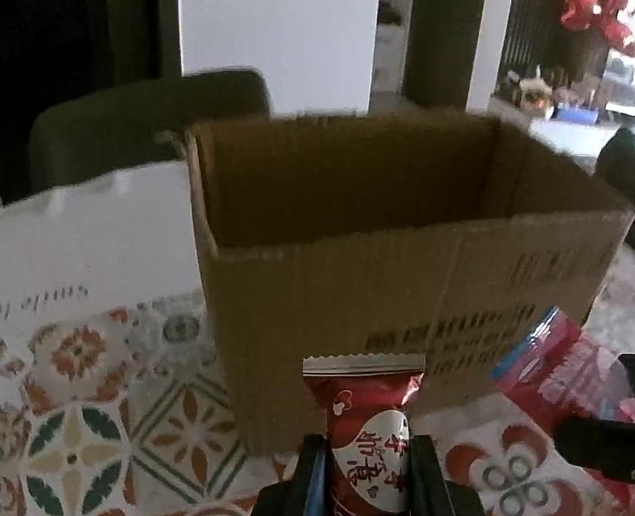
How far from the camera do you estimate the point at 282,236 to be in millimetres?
327

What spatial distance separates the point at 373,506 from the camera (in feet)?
0.306

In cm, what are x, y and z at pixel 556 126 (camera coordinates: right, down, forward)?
(125.5, -76.8, 209.8)

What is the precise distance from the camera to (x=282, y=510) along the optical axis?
0.081m

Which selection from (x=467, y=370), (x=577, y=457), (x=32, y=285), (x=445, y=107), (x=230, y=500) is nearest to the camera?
(x=577, y=457)

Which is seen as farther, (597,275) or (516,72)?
(516,72)

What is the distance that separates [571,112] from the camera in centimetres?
207.0

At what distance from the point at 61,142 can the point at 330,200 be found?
0.468 metres

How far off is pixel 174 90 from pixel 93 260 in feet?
1.005

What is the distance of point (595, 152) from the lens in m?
2.290

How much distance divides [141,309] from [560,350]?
12.63 inches

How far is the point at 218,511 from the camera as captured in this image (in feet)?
0.720

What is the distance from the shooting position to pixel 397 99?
11.079ft

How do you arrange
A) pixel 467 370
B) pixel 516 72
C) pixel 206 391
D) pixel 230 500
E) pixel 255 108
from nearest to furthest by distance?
1. pixel 230 500
2. pixel 467 370
3. pixel 206 391
4. pixel 255 108
5. pixel 516 72

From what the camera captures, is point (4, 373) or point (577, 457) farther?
point (4, 373)

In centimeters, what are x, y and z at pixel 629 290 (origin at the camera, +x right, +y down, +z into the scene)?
(32.8, 2.2, 38.7)

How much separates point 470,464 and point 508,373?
0.134 m

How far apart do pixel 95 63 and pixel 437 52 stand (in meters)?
2.422

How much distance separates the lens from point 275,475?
24.0cm

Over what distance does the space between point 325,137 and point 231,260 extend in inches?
6.29

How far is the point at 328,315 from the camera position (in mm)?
188

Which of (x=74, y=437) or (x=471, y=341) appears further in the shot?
(x=74, y=437)

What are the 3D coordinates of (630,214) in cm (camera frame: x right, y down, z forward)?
(17.2, -3.2, 20.4)
